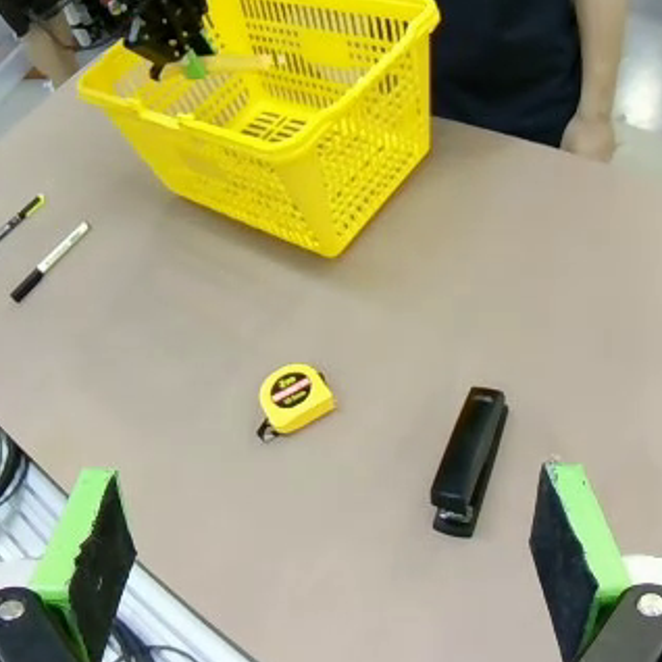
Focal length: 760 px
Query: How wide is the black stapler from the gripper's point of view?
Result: The black stapler: about 1.5 inches.
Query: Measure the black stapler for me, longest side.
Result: around 4.7 inches
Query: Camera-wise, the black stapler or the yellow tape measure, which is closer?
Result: The black stapler is closest.
